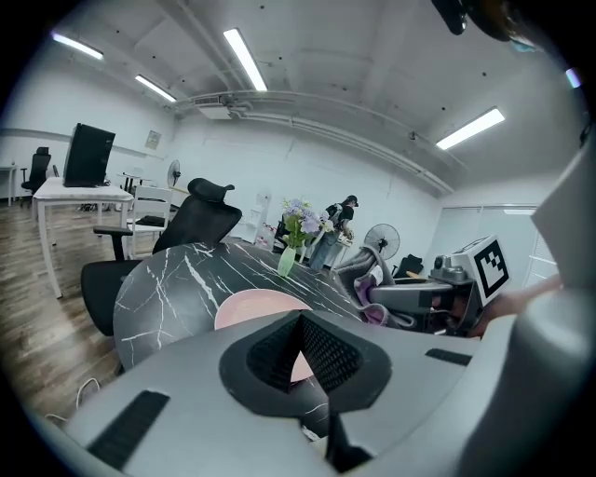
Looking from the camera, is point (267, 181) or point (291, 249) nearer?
point (291, 249)

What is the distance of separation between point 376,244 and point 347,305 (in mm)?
2634

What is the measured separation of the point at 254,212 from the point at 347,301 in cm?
281.1

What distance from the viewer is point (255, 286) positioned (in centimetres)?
43.6

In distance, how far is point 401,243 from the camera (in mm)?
2813

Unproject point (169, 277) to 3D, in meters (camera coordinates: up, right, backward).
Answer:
(-0.101, -0.351, -0.300)

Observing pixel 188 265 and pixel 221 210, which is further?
pixel 221 210

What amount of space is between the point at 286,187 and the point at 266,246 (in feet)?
4.469

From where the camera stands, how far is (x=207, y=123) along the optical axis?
309.4cm

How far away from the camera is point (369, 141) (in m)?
2.215

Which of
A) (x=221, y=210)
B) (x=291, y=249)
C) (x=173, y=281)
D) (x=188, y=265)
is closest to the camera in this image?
(x=173, y=281)

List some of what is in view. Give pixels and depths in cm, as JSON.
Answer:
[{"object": "plate", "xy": [249, 306], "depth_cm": 32.7}]

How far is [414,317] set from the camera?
12.0 cm

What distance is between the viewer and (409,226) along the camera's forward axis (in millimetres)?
2762

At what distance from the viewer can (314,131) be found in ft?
8.374

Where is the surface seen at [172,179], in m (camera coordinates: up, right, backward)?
(1.723, -3.512, -2.987)

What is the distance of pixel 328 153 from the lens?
2.859 meters

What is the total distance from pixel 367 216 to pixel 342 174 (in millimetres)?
1086
